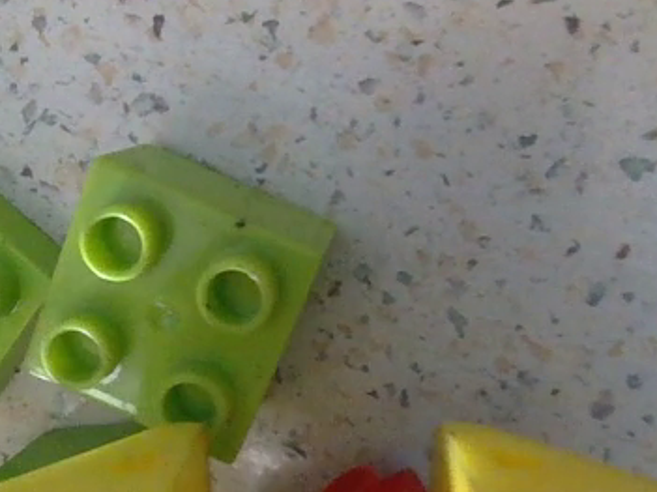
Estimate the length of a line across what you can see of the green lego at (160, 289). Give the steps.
Actual span ≈ 3.2 cm
Opposite edges: (63, 247), (285, 343)
Span in pixels = √((285 - 63)² + (343 - 247)²) = 242 px
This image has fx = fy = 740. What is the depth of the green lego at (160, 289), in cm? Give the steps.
Distance = focal length · actual span / span in pixels = 740 · 3.2 / 242 = 9.8 cm
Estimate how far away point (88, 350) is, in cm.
9.8
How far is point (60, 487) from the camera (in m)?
0.07
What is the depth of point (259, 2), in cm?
10.8
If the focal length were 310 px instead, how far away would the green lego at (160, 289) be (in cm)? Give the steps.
Distance = focal length · actual span / span in pixels = 310 · 3.2 / 242 = 4.1 cm
